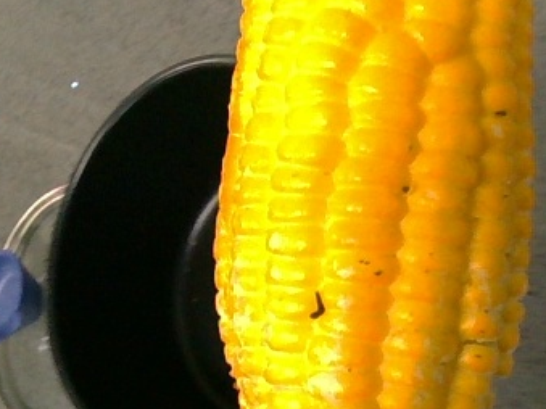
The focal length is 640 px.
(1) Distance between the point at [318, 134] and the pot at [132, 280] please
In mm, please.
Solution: The pot at [132, 280] lies at a distance from the point at [318, 134] of about 279mm.
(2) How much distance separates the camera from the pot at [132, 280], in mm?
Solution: In camera coordinates, the pot at [132, 280] has a depth of 343mm.
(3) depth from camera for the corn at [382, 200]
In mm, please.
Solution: The distance between the lens and the corn at [382, 200] is 77mm.
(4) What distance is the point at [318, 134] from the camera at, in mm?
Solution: The point at [318, 134] is at a depth of 81mm.
